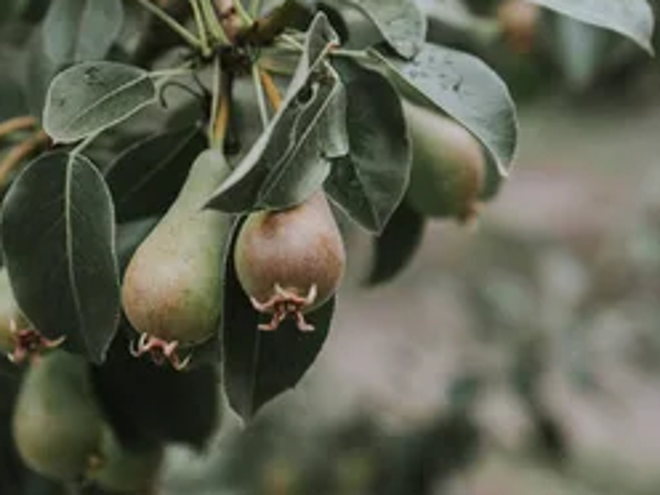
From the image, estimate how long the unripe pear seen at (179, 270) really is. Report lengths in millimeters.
54 mm.
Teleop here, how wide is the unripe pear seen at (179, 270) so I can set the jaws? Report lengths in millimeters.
23 mm.
